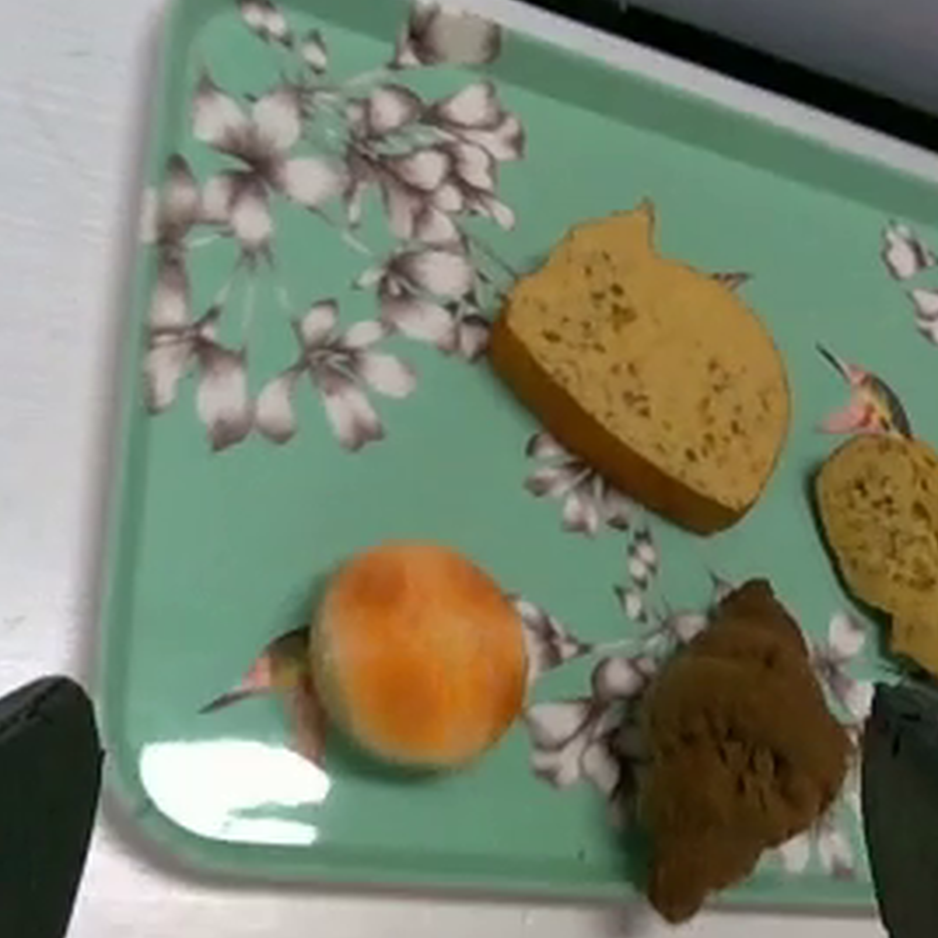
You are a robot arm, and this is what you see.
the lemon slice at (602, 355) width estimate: Not found.
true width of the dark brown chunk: 0.075 m.
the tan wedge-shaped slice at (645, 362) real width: 0.108 m.
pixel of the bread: (418, 656)
